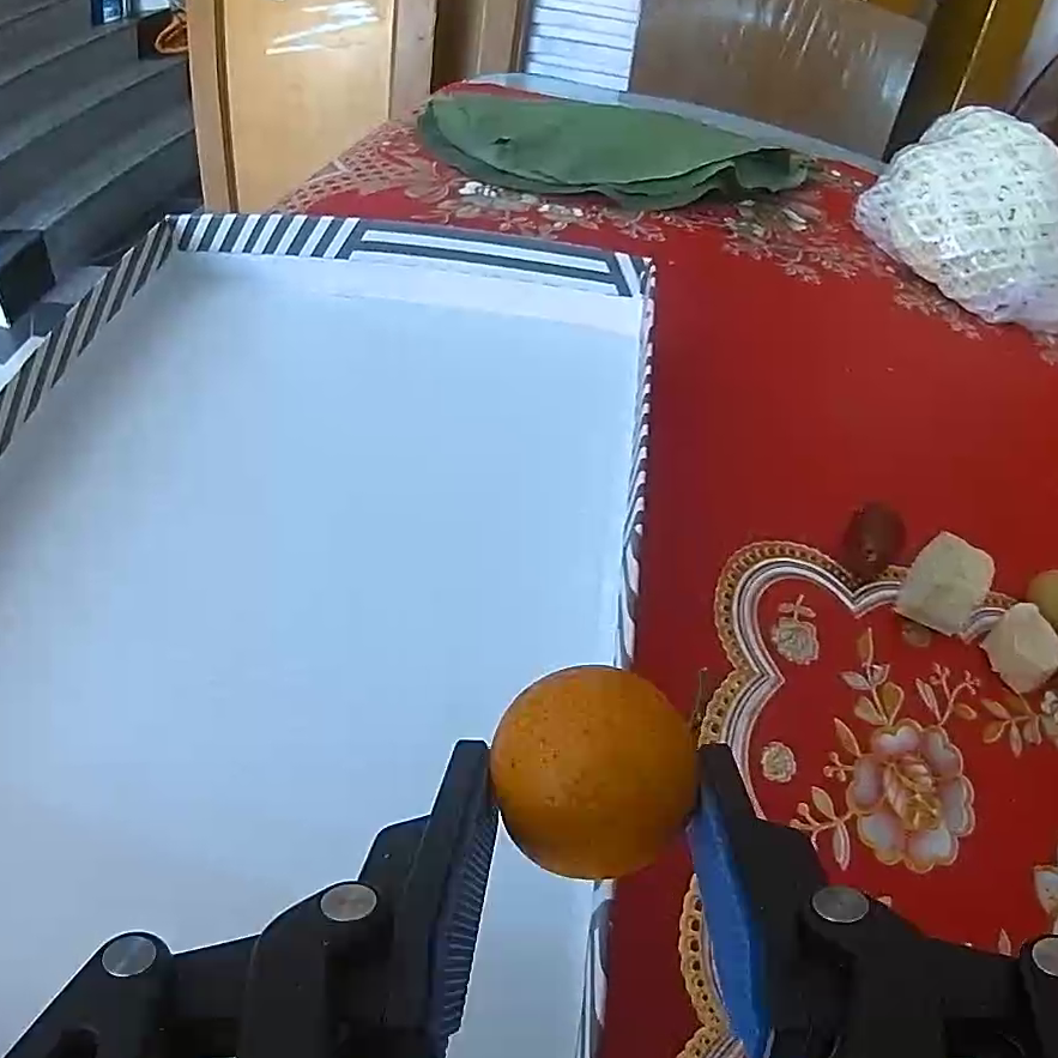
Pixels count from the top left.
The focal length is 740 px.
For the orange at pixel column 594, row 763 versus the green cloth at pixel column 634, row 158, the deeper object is the green cloth.
